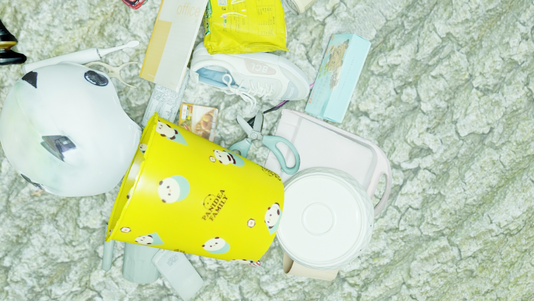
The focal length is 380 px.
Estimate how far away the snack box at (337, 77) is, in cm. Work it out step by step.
Edges: (354, 33), (322, 119)
Actual size ≈ 18.6 cm
Size in pixels = √((354 − 322)² + (119 − 33)²) = 92 px
Distance = focal length × actual size ÷ size in pixels = 380 × 18.6 ÷ 92 = 76.8 cm
